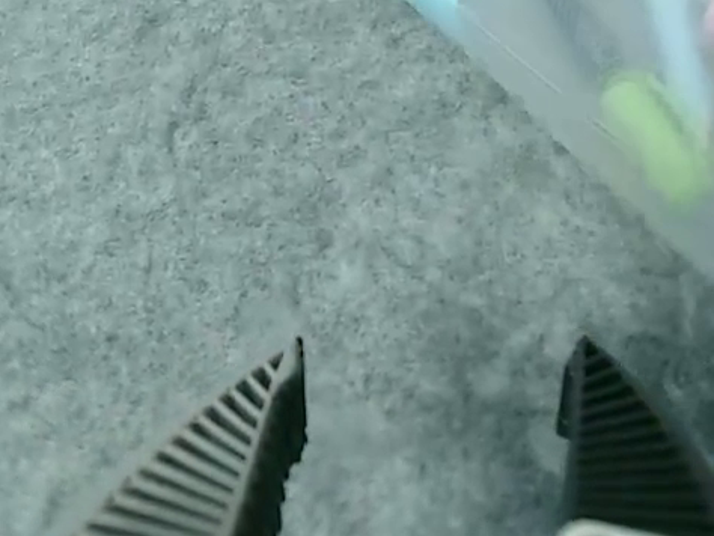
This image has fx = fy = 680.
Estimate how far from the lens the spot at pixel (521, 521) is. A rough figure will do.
About 16 centimeters
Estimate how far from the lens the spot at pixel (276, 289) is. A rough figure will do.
About 20 centimeters
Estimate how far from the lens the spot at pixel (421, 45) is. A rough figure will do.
About 21 centimeters
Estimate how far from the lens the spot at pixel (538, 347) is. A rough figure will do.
About 17 centimeters
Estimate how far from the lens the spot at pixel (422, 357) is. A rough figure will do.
About 18 centimeters
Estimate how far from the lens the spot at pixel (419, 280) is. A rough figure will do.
About 19 centimeters
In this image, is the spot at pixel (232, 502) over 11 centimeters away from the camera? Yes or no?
No
